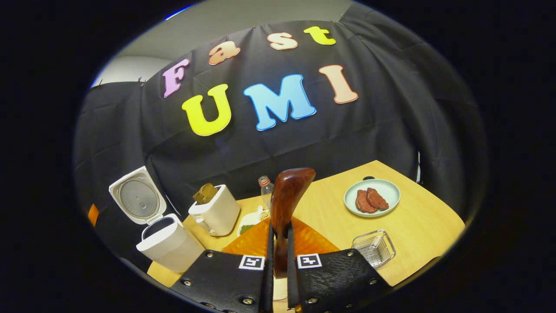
Measured from the camera, the spot at pixel column 306, row 254 is 7.2 cm away.
Measured from the camera, the spot at pixel column 358, row 79 is 62.0 cm away.
Measured from the camera, the spot at pixel column 349, row 200 is 41.4 cm away.
Measured from the camera, the spot at pixel column 206, row 248 is 38.8 cm away.
Measured from the camera, the spot at pixel column 343, row 217 is 37.5 cm away.
